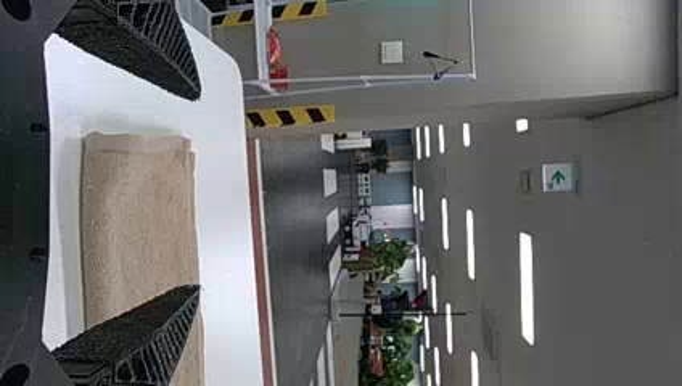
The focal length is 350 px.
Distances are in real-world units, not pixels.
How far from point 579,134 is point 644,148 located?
2.255ft

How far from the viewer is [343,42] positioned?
208.1cm

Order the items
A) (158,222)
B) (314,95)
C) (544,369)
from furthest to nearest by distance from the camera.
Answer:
(544,369), (314,95), (158,222)

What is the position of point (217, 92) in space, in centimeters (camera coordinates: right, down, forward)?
(-18.7, -15.1, 52.7)

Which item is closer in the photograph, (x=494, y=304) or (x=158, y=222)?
(x=158, y=222)

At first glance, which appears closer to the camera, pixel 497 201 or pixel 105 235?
pixel 105 235

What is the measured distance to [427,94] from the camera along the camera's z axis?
204.5 centimetres

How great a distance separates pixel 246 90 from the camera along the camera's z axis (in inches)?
82.80

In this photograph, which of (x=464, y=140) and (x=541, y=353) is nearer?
(x=541, y=353)

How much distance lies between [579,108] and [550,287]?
1.986m

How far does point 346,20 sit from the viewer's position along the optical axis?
6.791 ft

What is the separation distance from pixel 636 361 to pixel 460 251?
16.855ft

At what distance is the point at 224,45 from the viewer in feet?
7.045

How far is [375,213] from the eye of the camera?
10314 millimetres

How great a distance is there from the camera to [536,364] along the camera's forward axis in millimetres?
3884

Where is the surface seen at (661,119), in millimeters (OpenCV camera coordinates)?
(1874, -420, 2016)

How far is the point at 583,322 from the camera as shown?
9.586 ft

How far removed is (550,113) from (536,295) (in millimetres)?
2285

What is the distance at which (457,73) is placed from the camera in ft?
6.581

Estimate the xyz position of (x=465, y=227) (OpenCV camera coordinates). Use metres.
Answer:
(2.501, 0.725, 6.988)

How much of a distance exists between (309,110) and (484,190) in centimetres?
421.6

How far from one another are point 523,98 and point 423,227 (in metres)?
7.650

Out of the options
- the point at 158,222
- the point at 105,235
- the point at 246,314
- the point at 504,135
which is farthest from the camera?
the point at 504,135
